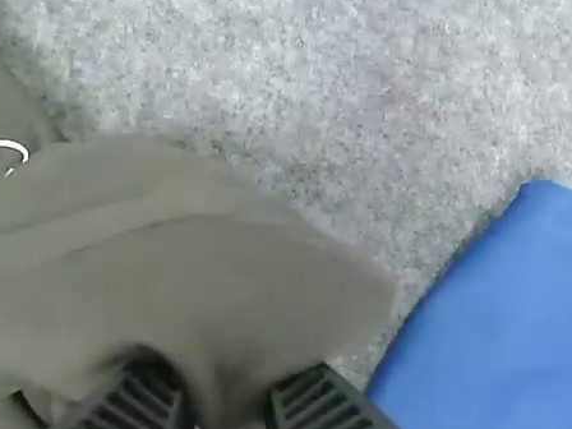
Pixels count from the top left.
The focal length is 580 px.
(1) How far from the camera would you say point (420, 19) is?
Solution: 29.3 centimeters
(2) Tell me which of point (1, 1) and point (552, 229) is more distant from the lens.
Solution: Point (552, 229)
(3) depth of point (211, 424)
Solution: 11.9 centimeters
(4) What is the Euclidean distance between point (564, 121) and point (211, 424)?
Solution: 27.1 centimeters
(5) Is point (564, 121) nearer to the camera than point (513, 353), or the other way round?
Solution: Point (513, 353)
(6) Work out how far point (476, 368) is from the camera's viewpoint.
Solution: 26.7 centimeters
